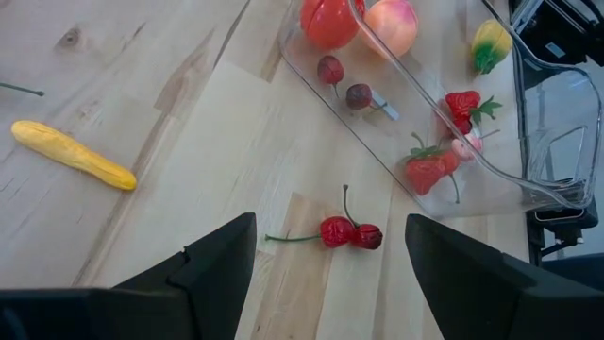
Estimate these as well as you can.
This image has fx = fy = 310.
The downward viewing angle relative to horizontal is 59 degrees.
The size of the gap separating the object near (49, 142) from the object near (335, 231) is 12.1 cm.
